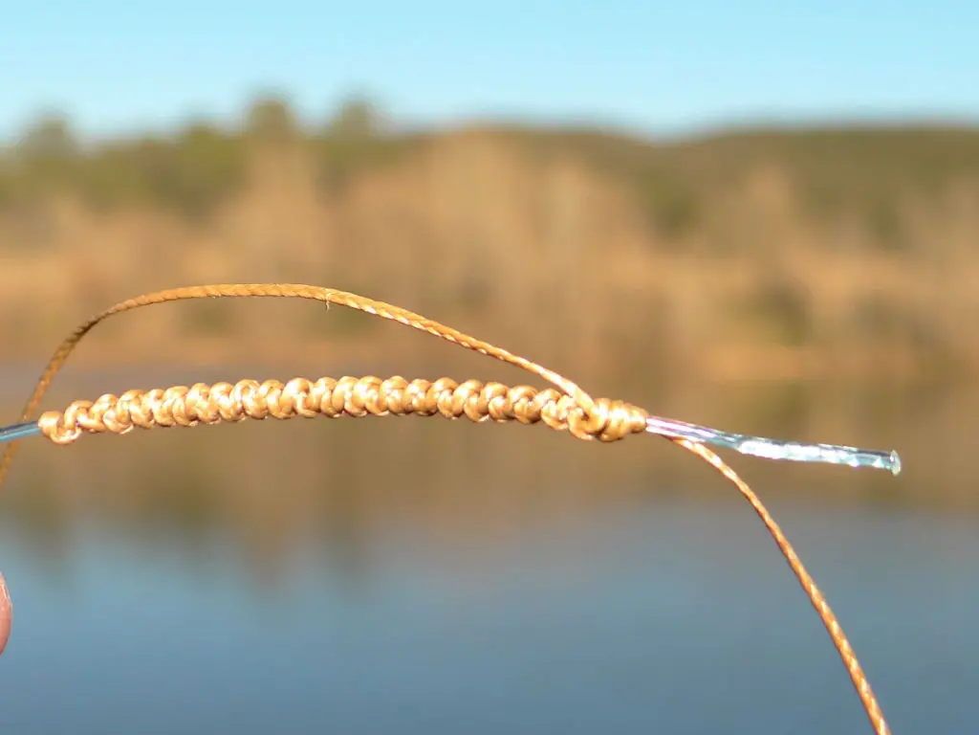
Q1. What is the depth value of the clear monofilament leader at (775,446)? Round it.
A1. Looks like 5cm.

